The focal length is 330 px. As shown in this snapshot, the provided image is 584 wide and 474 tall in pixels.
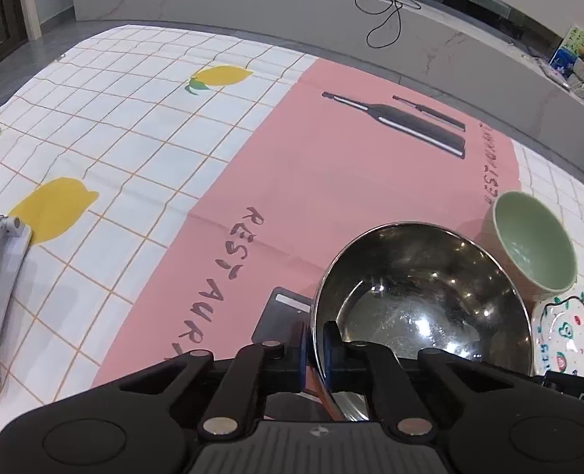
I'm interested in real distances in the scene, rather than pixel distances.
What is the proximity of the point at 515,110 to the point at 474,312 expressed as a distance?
4.702ft

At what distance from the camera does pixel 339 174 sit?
29.0 centimetres

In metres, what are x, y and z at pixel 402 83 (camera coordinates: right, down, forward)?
(0.449, -0.645, 1.222)

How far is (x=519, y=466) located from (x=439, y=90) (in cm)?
150.5

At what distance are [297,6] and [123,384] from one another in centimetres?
148.9

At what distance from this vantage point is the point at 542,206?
0.768ft

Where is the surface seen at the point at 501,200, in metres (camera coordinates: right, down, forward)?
(0.171, -0.032, 0.232)

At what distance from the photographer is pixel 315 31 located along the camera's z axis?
4.031 feet

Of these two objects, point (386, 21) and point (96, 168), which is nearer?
point (96, 168)

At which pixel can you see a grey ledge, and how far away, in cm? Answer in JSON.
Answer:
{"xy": [272, 3], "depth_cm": 118.3}

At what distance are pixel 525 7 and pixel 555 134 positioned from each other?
2.037ft

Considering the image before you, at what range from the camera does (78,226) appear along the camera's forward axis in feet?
0.76

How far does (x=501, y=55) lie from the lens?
0.99m

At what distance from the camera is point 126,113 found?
313 millimetres

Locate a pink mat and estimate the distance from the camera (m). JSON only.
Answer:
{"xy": [317, 186], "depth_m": 0.279}

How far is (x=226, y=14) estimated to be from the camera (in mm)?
1282

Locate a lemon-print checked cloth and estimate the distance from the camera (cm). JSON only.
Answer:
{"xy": [109, 132], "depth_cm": 29.4}

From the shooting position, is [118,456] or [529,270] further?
[529,270]

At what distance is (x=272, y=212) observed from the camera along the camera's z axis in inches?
10.19

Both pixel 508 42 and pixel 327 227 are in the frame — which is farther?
pixel 508 42

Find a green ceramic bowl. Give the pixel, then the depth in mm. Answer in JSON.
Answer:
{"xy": [534, 243], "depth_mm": 243}
